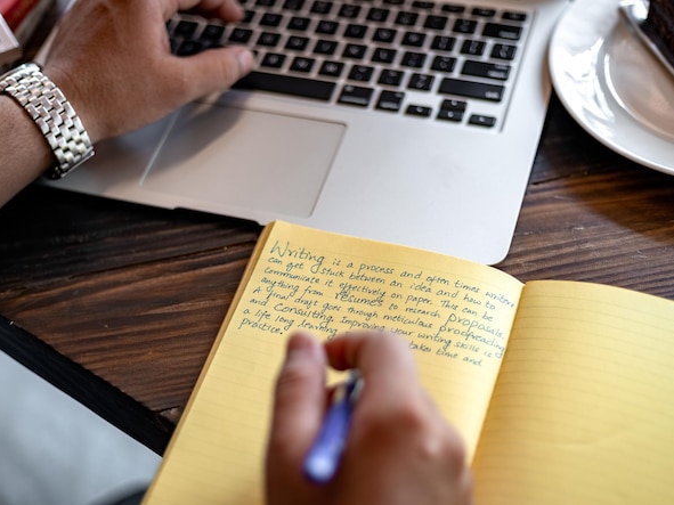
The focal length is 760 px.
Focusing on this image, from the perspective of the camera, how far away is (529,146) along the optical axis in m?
0.64

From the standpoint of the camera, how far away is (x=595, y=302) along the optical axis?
0.53m

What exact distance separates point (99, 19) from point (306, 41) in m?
0.19

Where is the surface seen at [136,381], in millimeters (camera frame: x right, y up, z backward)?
(-146, -94, -555)

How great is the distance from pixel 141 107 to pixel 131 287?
0.16 metres

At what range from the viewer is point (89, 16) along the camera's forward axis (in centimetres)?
69

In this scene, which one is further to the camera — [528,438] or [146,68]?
[146,68]

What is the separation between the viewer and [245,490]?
48 centimetres

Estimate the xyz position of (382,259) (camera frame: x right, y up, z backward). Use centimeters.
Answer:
(3, -1, -57)

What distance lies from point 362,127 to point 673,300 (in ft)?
0.95

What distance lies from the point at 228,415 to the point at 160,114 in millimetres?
297

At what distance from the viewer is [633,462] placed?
463 millimetres

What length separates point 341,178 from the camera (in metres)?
0.64

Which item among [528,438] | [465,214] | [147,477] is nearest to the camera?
[528,438]

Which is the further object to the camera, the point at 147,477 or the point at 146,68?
the point at 147,477

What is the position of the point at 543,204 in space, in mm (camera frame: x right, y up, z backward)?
(166, 39, -615)

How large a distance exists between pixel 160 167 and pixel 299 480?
16.1 inches

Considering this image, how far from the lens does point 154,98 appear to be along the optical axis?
66cm

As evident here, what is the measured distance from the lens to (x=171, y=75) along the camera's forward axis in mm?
664

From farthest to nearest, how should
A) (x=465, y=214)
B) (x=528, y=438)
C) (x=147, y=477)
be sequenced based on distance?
(x=147, y=477), (x=465, y=214), (x=528, y=438)

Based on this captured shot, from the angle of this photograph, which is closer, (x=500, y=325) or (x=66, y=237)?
(x=500, y=325)

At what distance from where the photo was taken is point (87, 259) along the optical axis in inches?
24.9

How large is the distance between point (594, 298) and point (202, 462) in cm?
29
